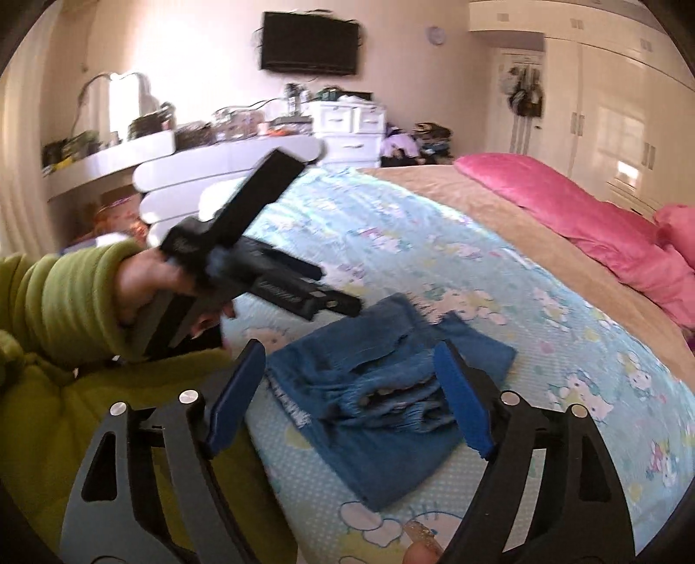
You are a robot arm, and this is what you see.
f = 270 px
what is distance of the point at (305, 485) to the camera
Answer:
0.17 meters.
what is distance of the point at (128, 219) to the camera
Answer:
1.24 meters.
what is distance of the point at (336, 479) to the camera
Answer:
0.18 meters.
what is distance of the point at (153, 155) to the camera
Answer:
1.10 meters.
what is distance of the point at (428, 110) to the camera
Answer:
2.24 meters.
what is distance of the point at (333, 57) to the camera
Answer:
1.50 meters.
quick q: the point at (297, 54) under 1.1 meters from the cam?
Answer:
No.
